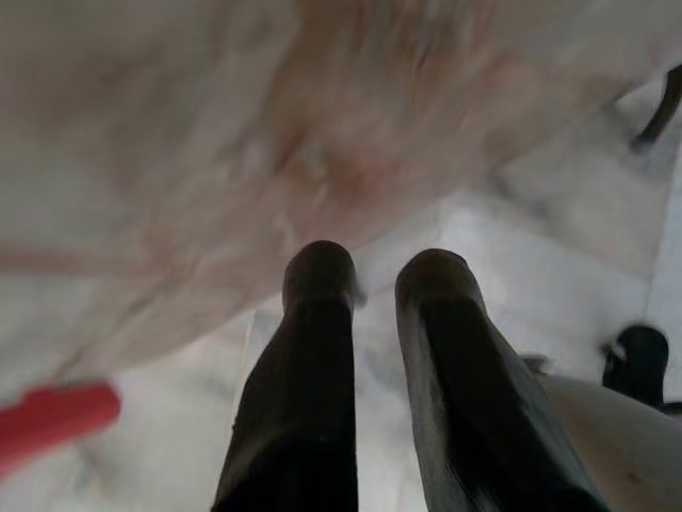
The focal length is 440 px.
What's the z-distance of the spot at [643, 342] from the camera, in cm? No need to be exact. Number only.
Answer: 60
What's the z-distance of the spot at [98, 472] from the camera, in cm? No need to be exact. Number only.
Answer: 68
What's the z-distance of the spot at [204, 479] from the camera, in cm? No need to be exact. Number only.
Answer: 66
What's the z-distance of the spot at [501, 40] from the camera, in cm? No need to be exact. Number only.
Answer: 18
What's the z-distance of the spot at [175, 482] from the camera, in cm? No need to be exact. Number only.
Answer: 66
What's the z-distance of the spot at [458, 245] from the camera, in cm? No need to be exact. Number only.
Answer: 64
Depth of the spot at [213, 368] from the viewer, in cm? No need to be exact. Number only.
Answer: 67
